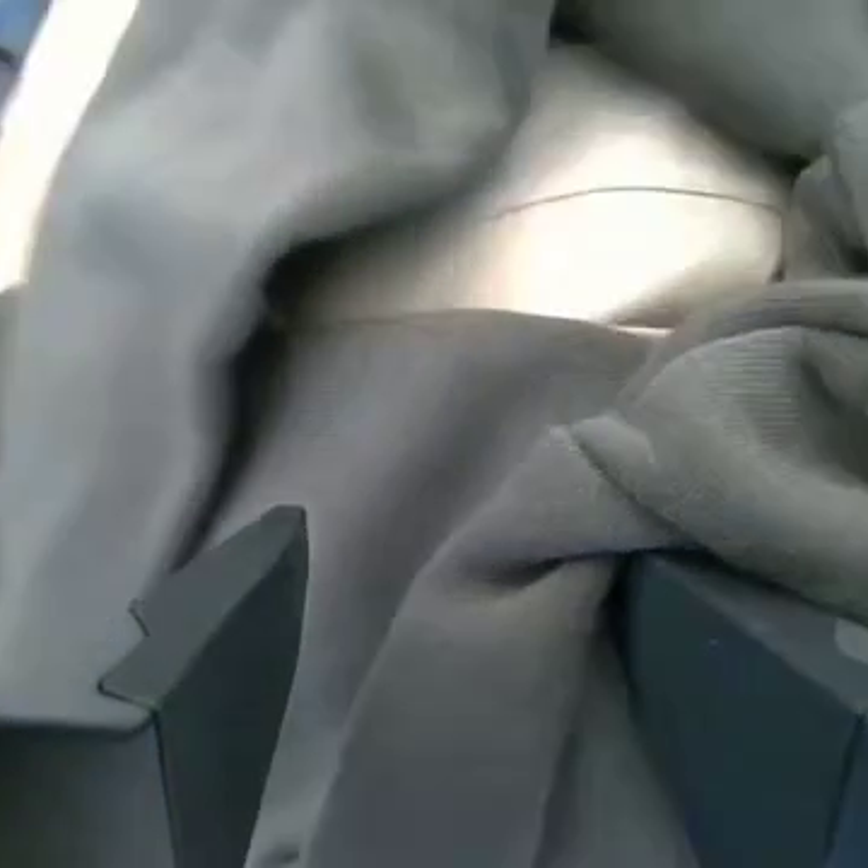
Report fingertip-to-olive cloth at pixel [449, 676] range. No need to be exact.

approx. 2 cm

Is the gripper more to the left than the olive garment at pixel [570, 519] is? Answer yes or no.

yes

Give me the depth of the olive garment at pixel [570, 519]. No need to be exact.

approx. 9 cm

